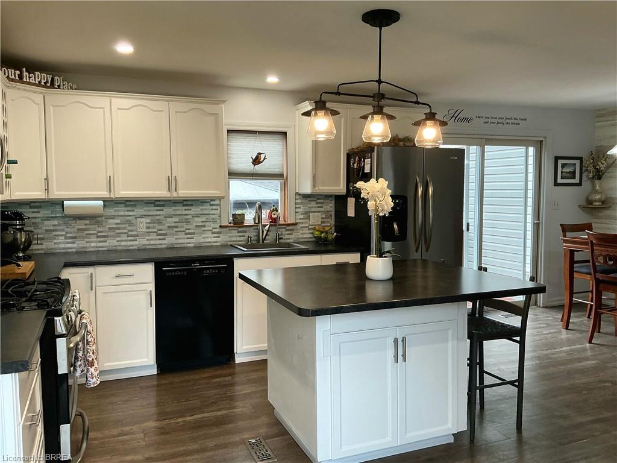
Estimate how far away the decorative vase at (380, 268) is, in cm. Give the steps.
Endpoints: (365, 268), (392, 268)
True size: about 15.7 cm
Size in the image = 392 - 365 = 27 px
Focal length: about 500 px
Distance from the camera = focal length * true size / size in the image = 500 * 15.7 / 27 = 290.7 cm
